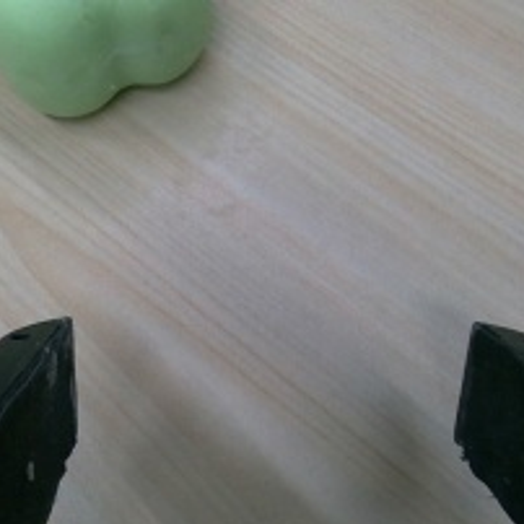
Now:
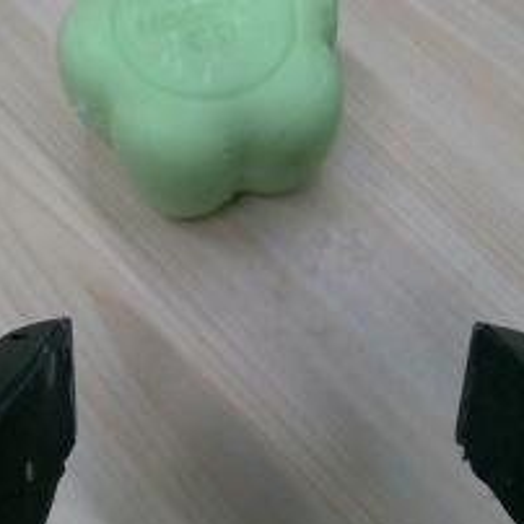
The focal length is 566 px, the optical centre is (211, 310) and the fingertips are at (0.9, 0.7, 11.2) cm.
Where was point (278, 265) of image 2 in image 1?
[176, 154]
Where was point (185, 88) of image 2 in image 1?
out of view
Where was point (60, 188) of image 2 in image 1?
out of view
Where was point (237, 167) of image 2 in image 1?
[106, 42]
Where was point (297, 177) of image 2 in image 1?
[179, 61]
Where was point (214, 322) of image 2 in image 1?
[117, 218]
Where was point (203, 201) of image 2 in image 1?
[79, 83]
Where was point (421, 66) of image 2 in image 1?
out of view
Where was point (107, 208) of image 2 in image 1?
[0, 122]
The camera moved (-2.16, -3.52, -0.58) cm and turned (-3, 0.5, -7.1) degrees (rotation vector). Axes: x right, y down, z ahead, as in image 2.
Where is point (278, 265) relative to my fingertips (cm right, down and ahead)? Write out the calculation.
In image 1: (176, 154)
Lens distortion: small
With the camera's turn undone = (176, 154) rotated by (3, -0.5, 7.1) degrees = (192, 118)
Shift in y = 118 − 265 = -147 px
Pixels from centre = 118 − 310 = -192 px
Depth = (focal length × move down − pixels from centre × move ahead) / shift = (566 × (-3.52) − (-192) × (-0.58)) / (-147) = (-1992.32 − 111.36) / (-147) = -2103.68 / (-147) = 14.3 cm
Right of the camera = (x − centre x) × depth / focal length = (278 − 211) × 14.3 / 566 = 1.7 cm
Down from the camera = (y − centre y) × depth / focal length = (265 − 310) × 14.3 / 566 = -1.1 cm
From the fingertips = (right, down, depth) − fingertips = (1.7, -1.1, 14.3) − (0.9, 0.7, 11.2) = (0.8, -1.8, 3.1) cm
Would the fingertips close on that exact spot? no
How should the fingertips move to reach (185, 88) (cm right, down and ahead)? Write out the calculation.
In image 1: out of view, so can't triangulate
Depth ≈ 11.3 cm
Right of the camera = (x − centre x) × depth / focal length = (185 − 211) × 11.3 / 566 = -0.5 cm
Down from the camera = (y − centre y) × depth / focal length = (88 − 310) × 11.3 / 566 = -4.4 cm
From the fingertips = (right, down, depth) − fingertips = (-0.5, -4.4, 11.3) − (0.9, 0.7, 11.2) = (-1.4, -5.1, 0.1) cm
Would the fingertips close on that exact spot? no
